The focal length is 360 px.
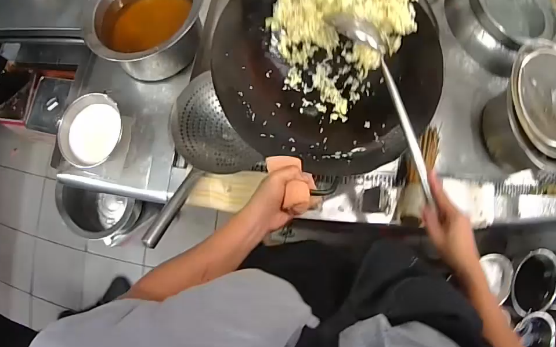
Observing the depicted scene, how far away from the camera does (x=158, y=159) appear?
766 mm

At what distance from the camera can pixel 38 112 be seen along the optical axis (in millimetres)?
1215

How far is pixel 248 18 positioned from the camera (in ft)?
2.152

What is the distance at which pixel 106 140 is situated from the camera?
0.700 m

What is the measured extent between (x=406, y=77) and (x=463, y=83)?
322 mm

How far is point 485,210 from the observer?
0.694 m

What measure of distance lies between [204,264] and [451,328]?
1.076 feet

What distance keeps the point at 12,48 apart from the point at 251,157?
55.76 inches

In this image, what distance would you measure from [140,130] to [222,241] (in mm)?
408

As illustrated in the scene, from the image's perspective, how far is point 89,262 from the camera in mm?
1496

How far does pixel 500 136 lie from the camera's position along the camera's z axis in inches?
30.49

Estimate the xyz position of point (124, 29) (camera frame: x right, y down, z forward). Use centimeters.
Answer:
(-37.7, -33.0, 75.7)

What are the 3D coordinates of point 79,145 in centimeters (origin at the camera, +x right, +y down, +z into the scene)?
(-44.3, -4.5, 71.2)

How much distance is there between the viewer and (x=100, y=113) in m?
0.696

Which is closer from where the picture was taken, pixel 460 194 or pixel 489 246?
pixel 460 194

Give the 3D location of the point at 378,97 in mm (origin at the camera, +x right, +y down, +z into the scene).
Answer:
(204, -152, 696)

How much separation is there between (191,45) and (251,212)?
1.527 ft

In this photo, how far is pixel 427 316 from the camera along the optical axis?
268 mm

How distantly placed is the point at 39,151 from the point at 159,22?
1206 mm
